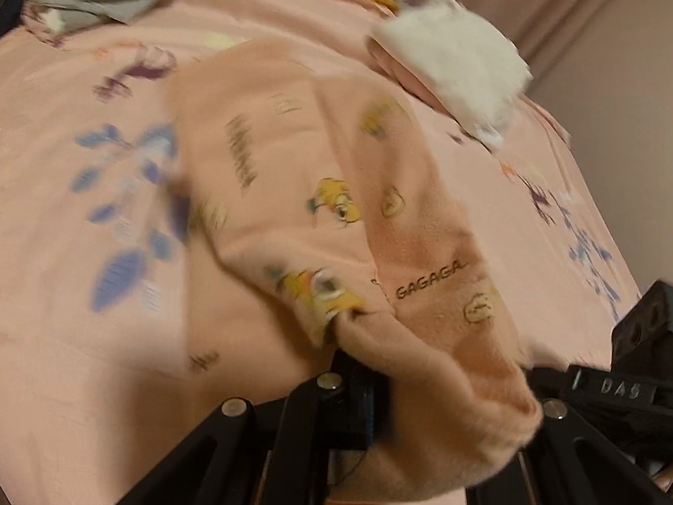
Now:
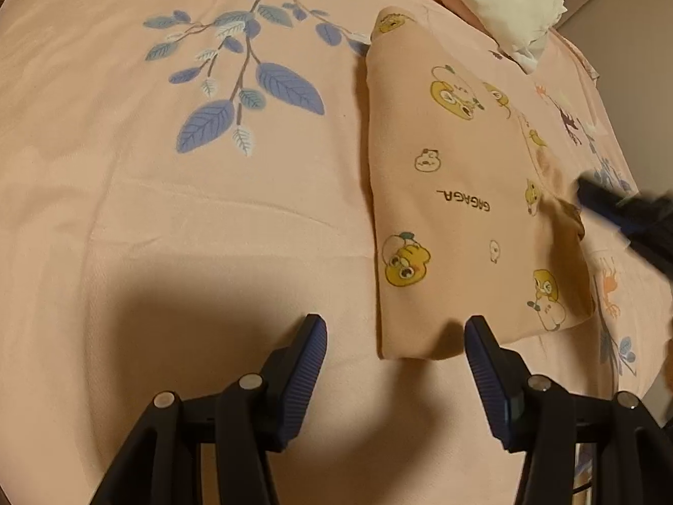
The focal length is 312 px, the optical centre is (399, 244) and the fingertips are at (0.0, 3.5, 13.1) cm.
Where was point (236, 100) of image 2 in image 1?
[146, 248]
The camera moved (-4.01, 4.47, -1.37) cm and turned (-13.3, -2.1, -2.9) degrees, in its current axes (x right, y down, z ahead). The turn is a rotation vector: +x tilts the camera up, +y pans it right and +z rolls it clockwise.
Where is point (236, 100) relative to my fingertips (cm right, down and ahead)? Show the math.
In image 1: (146, 248)
Lens distortion: too large to triangulate
Depth ≈ 13.9 cm
Right of the camera ≈ -8.8 cm
Down from the camera ≈ -7.8 cm
Offset = (right, down, depth) - fingertips = (-8.8, -7.8, 13.9) - (0.0, 3.5, 13.1) = (-8.8, -11.3, 0.8) cm
Between the fingers? no
